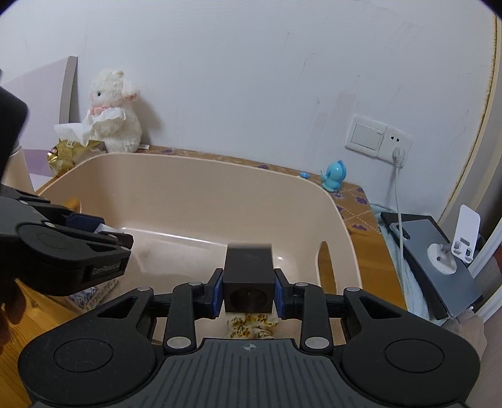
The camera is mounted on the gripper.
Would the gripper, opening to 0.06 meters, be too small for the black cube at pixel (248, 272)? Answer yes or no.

No.

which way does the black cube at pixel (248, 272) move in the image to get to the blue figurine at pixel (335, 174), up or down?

up

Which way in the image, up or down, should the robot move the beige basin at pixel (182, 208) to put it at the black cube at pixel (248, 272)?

down

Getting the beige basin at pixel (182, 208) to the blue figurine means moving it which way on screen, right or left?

right

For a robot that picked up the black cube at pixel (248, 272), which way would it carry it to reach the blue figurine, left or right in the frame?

right

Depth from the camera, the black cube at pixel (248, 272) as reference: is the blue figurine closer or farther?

farther

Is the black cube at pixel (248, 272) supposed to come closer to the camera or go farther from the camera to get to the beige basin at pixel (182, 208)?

farther

